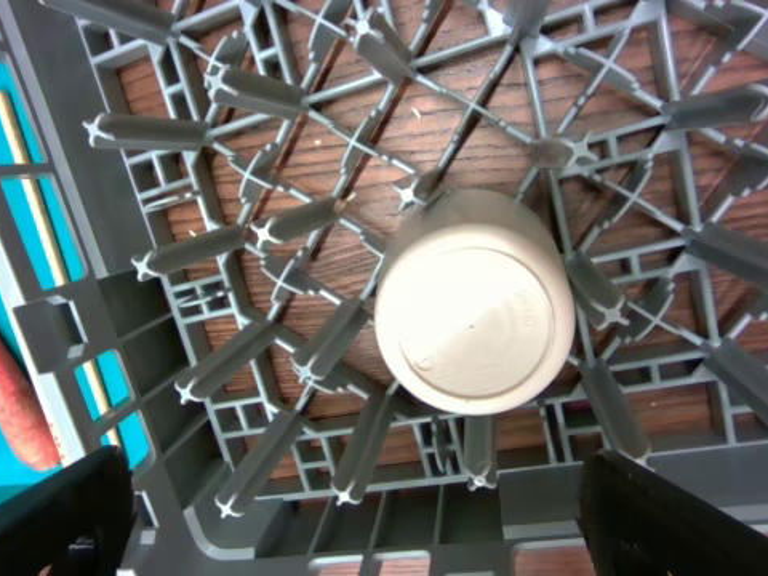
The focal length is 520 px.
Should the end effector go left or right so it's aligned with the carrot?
Left.
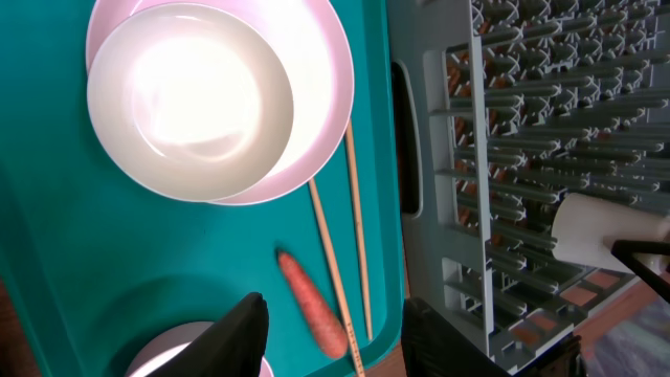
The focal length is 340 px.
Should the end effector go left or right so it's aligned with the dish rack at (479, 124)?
Right.
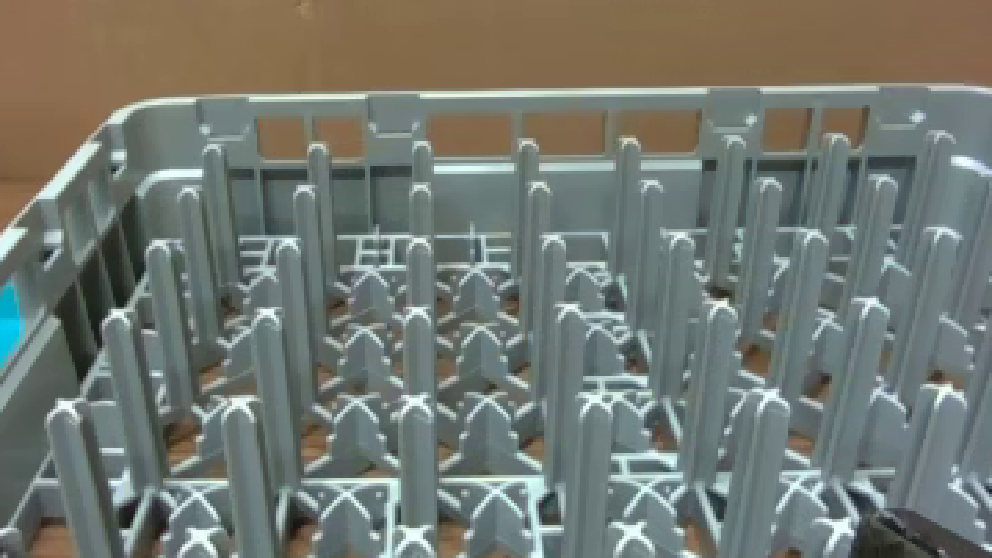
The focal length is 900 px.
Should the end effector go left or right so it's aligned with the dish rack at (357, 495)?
Left.
